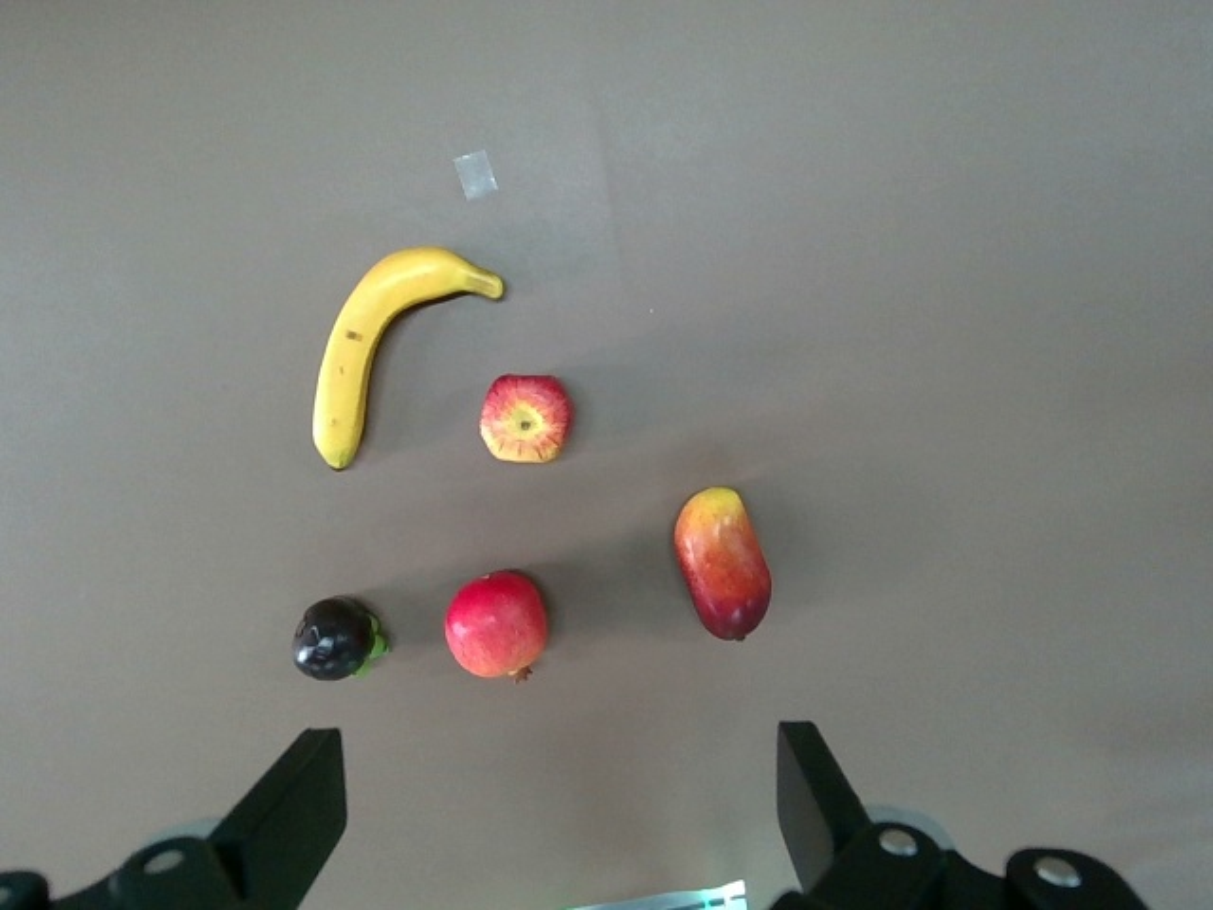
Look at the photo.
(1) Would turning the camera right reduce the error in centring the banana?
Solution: No.
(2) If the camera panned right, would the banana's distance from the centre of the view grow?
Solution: Yes.
